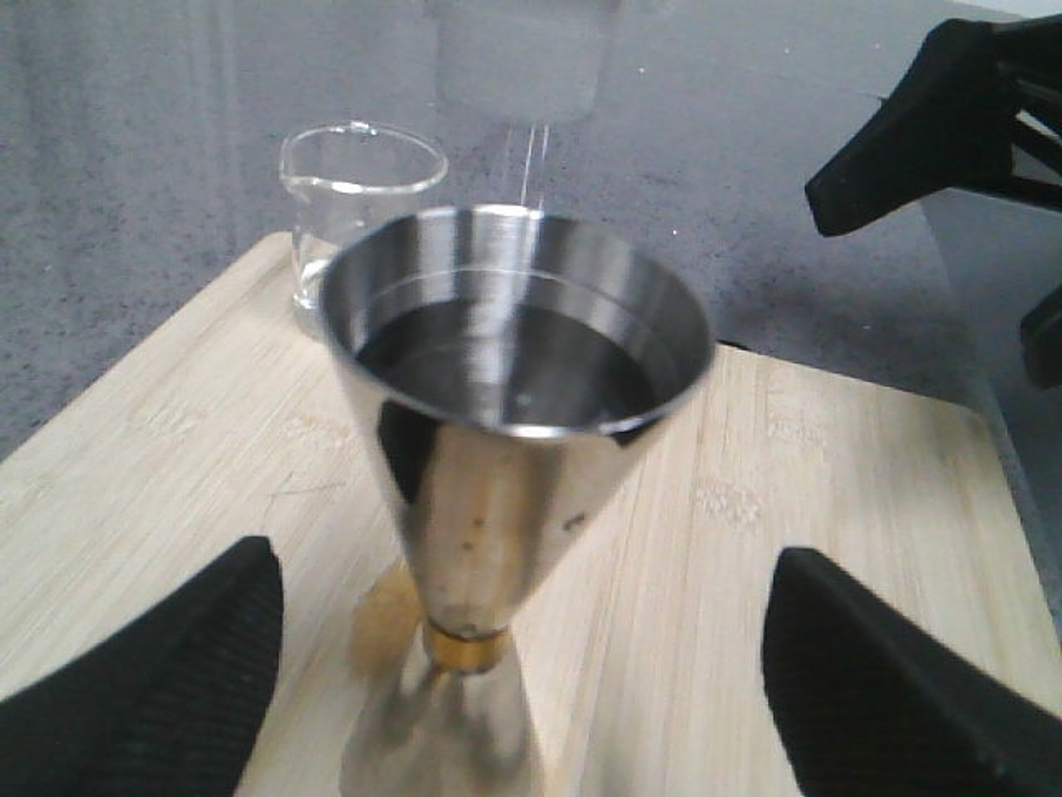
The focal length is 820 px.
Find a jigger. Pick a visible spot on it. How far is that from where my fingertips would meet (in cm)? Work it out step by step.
Where the fingertips would meet: pixel (529, 598), depth ≈ 11.6 cm
Jigger: pixel (518, 352), depth ≈ 12.1 cm
Ahead = object depth - fingertip depth = 12.1 - 11.6 = 0.5 cm
Right of the fingertips ≈ -0.2 cm
Down from the fingertips ≈ -3.5 cm
Distance = sqrt(ahead^2 + right^2 + down^2) = sqrt(0.5^2 + (-0.2)^2 + (-3.5)^2) = 3.5 cm
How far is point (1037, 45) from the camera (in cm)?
25.8
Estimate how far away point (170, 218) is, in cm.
34.0
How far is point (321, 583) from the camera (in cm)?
19.3
